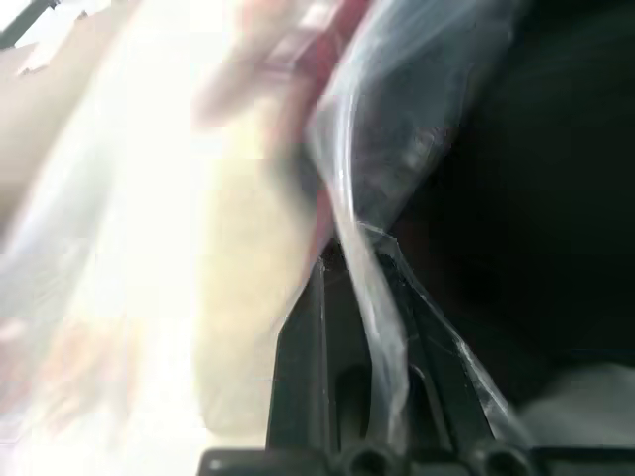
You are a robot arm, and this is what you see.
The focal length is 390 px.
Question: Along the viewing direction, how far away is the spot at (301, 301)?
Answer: The camera is 7.1 cm from the spot at (301, 301).

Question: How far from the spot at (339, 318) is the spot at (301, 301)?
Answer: That's roughly 0.8 cm.

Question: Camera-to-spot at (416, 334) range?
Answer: It's about 6.4 cm away.

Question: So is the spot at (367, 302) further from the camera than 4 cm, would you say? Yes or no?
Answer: Yes.

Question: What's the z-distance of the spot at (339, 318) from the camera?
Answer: It's about 6.6 cm away.

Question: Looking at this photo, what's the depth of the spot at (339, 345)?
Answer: Looks like 6.2 cm.

